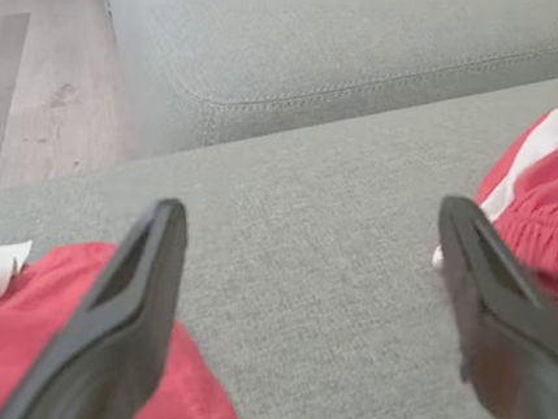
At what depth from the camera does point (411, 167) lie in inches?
12.28

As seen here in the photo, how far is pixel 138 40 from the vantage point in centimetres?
76.2

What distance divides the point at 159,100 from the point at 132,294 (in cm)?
54.1

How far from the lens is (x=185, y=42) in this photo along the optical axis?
0.63 m

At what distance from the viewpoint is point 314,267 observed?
248mm

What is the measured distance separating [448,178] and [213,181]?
0.383 ft

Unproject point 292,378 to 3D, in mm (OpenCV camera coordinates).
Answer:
(4, 53, 202)

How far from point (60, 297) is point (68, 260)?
0.02 meters

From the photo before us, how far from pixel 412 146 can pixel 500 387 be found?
26.1 cm

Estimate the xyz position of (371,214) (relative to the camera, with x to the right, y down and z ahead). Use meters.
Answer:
(0.040, 0.002, 0.275)

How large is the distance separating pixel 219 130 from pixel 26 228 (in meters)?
0.24

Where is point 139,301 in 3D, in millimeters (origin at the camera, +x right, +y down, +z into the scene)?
(-17, 11, 78)

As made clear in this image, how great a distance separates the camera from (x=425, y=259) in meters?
0.24

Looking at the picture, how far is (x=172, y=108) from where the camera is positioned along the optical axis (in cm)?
56.5

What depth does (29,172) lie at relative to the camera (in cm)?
114.4

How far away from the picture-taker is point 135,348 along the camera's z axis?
0.08m

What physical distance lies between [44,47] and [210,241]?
1664 mm

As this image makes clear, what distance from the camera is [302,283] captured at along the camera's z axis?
24.0cm
